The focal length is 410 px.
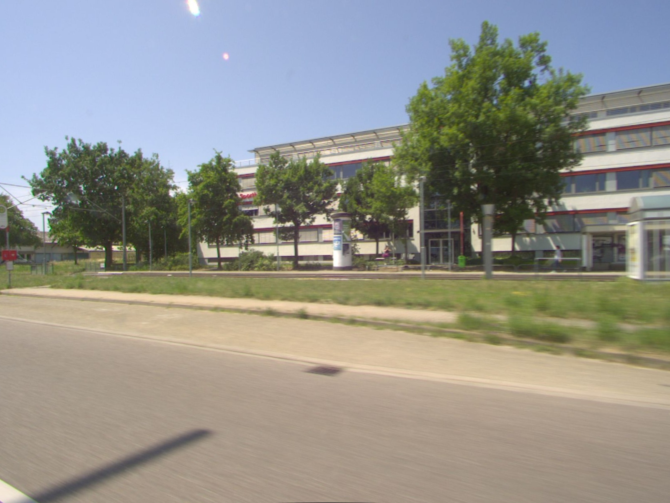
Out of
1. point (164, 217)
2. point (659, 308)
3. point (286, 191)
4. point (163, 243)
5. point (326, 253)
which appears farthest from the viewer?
point (163, 243)

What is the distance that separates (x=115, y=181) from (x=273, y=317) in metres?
38.5

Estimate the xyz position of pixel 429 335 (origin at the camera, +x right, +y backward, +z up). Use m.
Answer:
(1.80, -7.81, -1.53)

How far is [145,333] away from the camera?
878 cm

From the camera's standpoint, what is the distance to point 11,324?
10.4m

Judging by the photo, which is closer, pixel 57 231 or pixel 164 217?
pixel 164 217

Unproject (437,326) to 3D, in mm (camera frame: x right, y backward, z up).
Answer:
(1994, -8046, -1410)

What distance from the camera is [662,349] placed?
19.2 feet

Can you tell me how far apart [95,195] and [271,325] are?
4559 cm

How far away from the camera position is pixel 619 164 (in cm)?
3428

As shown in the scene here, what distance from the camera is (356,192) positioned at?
37885 millimetres

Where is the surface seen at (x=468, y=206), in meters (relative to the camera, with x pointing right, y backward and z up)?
(9.49, -29.55, 3.11)

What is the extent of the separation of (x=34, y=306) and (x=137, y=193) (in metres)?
30.2

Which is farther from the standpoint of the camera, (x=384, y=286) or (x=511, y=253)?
(x=511, y=253)

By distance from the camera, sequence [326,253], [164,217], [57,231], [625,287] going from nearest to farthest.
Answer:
[625,287] → [164,217] → [326,253] → [57,231]

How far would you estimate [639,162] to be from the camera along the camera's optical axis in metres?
33.7

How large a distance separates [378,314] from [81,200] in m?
41.9

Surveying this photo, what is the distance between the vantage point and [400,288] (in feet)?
47.9

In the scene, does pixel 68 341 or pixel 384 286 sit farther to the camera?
pixel 384 286

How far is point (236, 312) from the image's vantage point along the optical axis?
36.4 ft

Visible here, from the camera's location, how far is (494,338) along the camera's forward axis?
7.12 m

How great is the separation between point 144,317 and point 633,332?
10.7 meters

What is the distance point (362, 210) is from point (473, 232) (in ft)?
35.2
